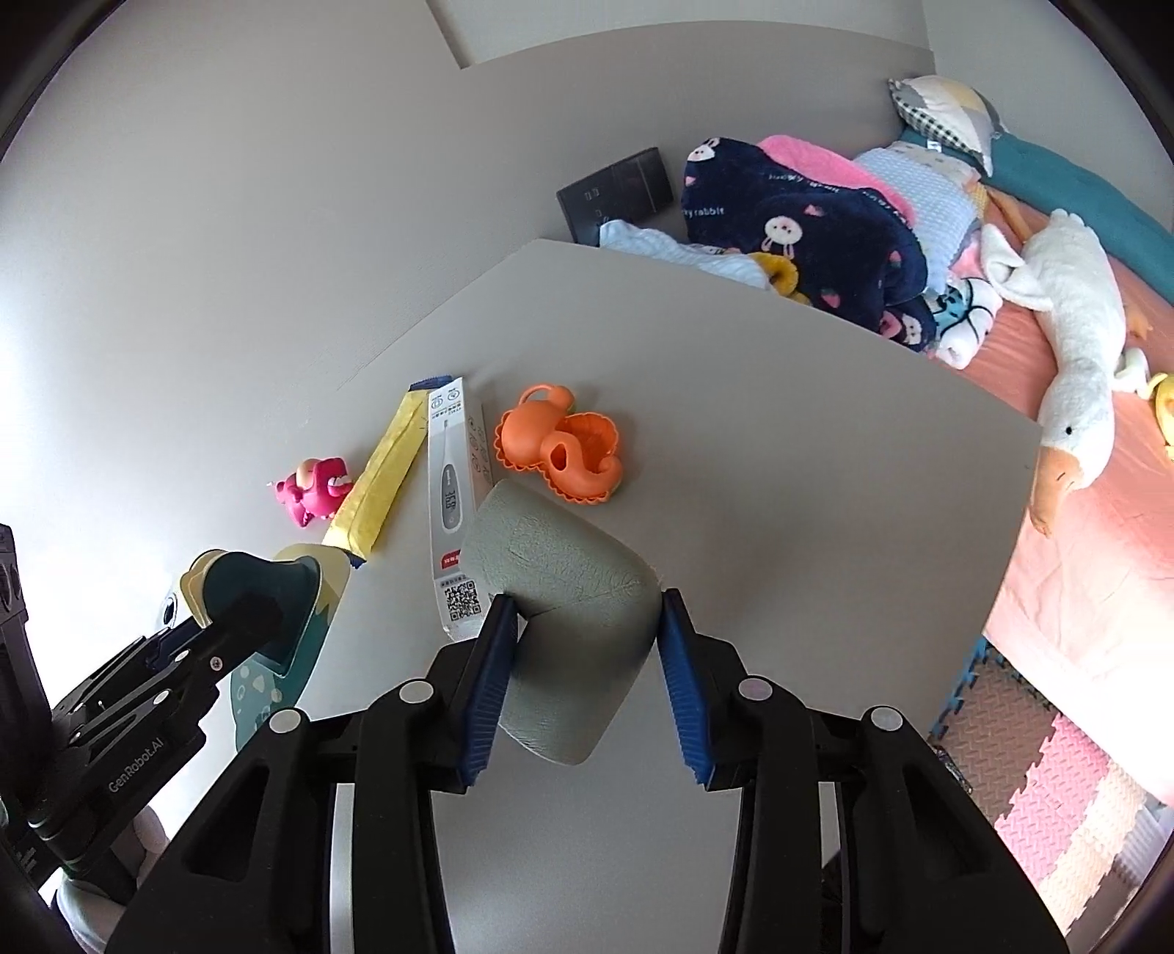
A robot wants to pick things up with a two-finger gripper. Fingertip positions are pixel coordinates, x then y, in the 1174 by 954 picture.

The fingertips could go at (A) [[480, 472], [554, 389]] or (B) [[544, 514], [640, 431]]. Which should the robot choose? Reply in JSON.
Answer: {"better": "B", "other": "slips"}

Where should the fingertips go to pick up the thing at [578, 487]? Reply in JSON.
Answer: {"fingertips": [[519, 494], [595, 402]]}

